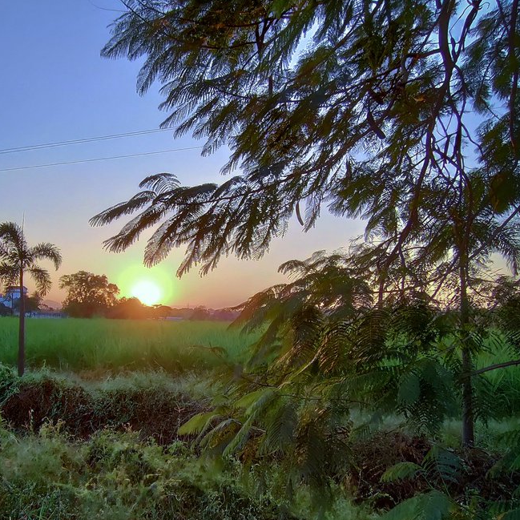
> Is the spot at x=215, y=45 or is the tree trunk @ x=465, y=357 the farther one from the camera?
spot at x=215, y=45
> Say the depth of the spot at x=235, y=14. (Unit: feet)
18.8
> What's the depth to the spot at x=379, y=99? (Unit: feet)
20.0
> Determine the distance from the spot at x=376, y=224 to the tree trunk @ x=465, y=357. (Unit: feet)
7.4
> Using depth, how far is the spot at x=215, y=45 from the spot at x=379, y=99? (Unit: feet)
6.9
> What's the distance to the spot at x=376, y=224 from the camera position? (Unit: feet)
21.5
